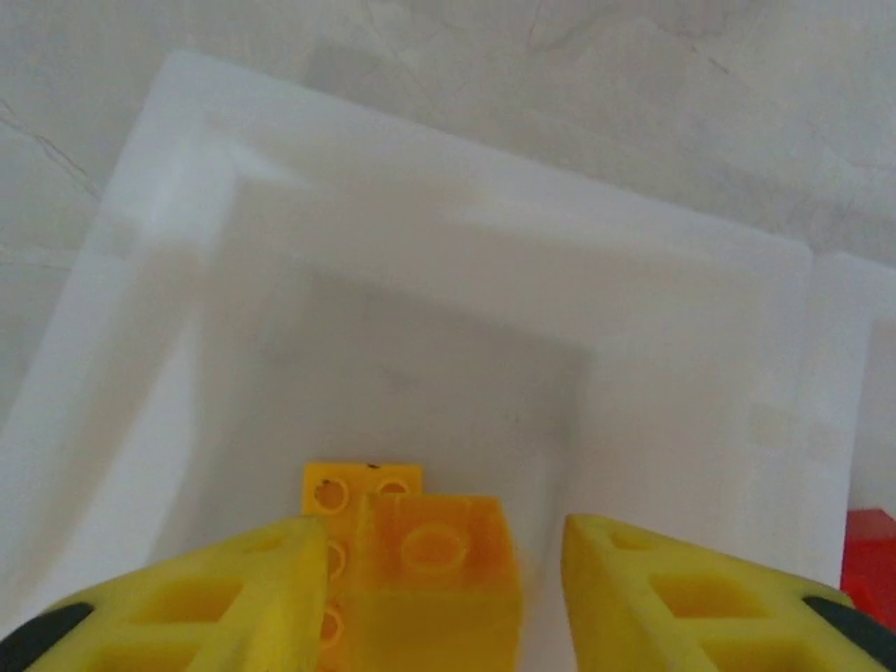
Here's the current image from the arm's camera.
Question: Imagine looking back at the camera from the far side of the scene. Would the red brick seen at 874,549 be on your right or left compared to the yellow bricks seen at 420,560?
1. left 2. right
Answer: 1. left

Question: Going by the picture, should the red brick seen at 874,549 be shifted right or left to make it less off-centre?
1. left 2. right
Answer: 1. left

